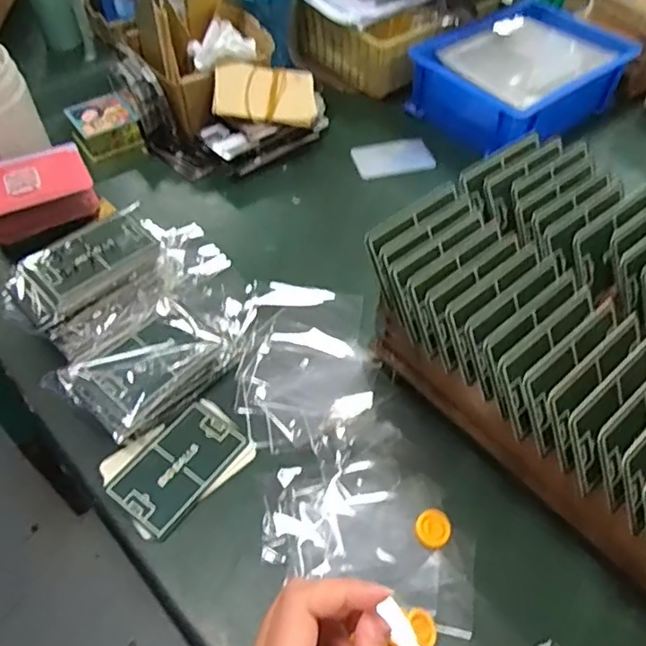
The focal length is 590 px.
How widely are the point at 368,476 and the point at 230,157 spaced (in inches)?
13.20

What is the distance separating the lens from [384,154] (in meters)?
0.593

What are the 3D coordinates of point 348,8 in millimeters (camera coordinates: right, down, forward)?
(26, -327, 615)

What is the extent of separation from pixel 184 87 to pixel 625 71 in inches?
17.56

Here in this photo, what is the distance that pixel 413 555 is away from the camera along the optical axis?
347mm

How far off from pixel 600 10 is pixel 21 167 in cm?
59.4

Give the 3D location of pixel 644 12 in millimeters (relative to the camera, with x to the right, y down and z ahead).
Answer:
(320, -308, 588)

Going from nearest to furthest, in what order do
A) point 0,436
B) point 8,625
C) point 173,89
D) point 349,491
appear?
point 349,491
point 173,89
point 8,625
point 0,436

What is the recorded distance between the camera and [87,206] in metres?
0.507

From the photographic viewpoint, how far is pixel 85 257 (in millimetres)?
423

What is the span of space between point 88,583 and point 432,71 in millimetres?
1027

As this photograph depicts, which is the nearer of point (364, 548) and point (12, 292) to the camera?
point (364, 548)

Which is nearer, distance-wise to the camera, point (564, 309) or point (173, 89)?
point (564, 309)

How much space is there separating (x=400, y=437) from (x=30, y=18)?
1.868 ft

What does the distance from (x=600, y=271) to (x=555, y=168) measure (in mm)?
82

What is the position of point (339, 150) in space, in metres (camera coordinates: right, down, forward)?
(0.016, -0.173, 0.589)

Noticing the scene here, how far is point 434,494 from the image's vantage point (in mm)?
370

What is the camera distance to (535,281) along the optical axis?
0.342 metres

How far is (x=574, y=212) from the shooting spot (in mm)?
378

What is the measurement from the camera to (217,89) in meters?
0.552

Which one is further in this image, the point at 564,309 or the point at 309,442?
the point at 309,442

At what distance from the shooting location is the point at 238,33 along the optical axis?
0.584 meters

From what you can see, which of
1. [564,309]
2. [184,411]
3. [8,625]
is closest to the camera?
[564,309]
